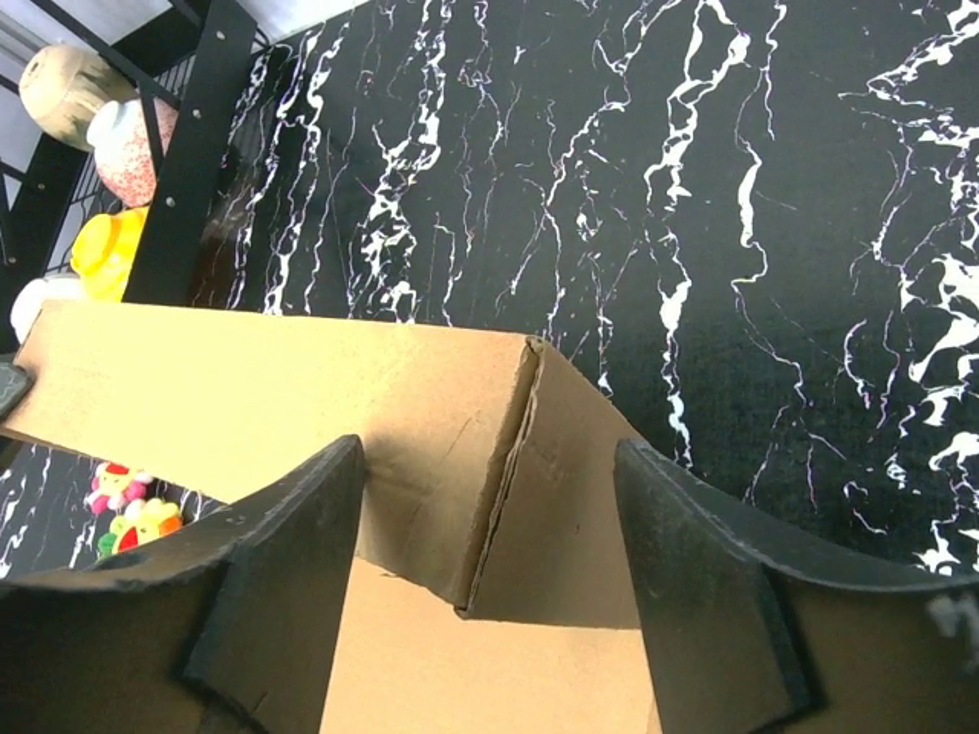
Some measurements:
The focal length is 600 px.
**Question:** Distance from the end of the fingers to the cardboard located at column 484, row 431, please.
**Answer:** 0.016 meters

